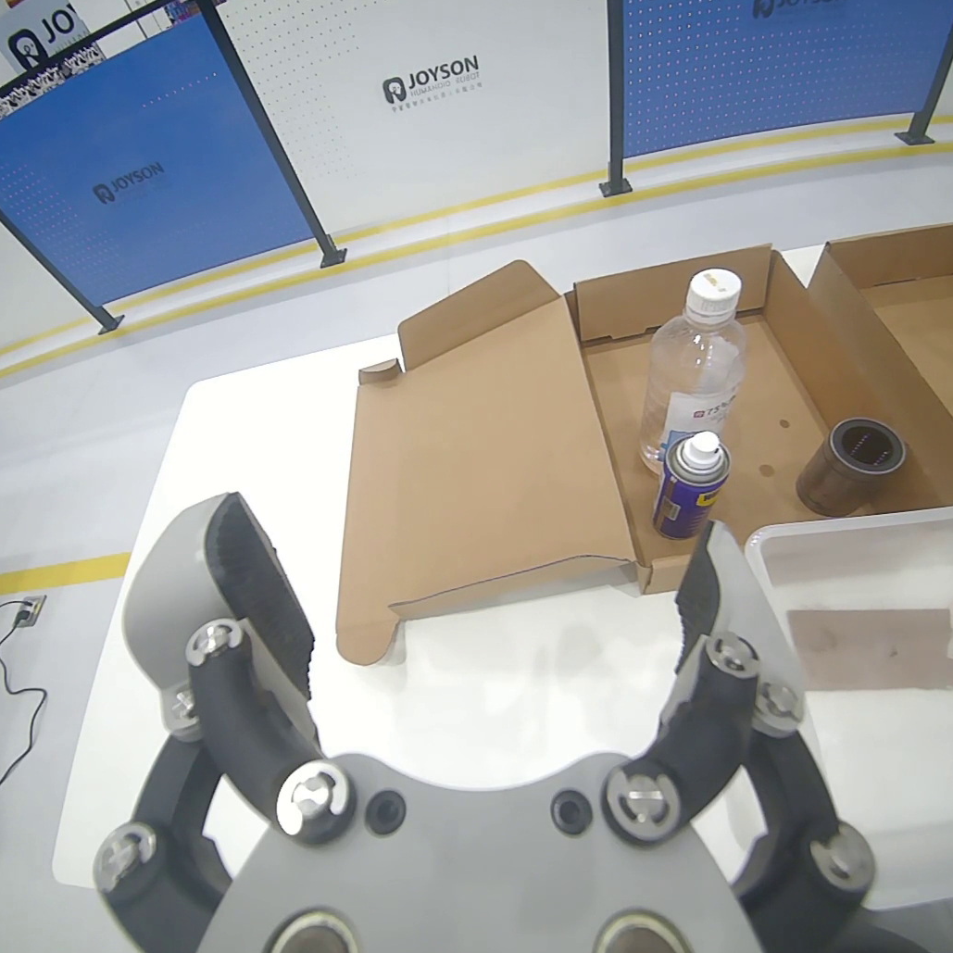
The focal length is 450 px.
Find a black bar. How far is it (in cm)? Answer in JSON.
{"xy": [917, 134], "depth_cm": 185.3}
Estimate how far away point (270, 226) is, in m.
2.224
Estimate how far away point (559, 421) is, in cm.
39.6
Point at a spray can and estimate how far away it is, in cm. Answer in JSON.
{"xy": [695, 460], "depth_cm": 29.7}
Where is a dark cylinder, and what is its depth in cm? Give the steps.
Location: (859, 454)
Edges: (809, 508), (887, 426)
Apparent span = sqrt((887 - 809)^2 + (508 - 426)^2) = 113 px
Actual span ≈ 8.2 cm
Distance = focal length * actual span / apparent span = 450 * 8.2 / 113 = 32.7 cm
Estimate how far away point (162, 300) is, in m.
2.494
